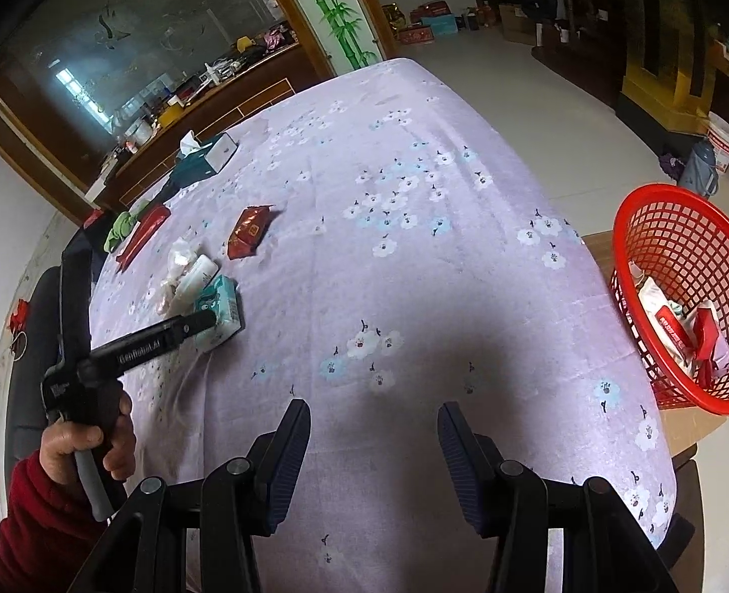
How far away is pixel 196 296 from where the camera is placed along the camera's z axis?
34.3cm

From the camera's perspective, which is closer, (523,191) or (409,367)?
(409,367)

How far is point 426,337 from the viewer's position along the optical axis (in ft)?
0.718

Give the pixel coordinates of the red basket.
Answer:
[699, 301]

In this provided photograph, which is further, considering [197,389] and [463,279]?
[197,389]

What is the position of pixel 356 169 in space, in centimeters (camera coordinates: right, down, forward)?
(-1.0, -15.8, 35.9)

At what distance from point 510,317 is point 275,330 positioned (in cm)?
20.0

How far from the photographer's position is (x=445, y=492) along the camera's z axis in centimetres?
15.8

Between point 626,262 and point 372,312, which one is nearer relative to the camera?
point 626,262

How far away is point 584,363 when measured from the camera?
16.1 cm

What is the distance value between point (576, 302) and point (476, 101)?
6.947 feet

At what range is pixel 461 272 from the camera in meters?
0.234

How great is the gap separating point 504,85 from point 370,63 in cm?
139.8

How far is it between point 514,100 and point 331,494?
2303 millimetres

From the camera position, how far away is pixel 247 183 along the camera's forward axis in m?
0.454

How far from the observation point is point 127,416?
0.194 meters

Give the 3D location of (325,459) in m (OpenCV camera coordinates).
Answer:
(-0.029, 0.116, 0.198)

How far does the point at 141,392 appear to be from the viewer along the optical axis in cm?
31.7
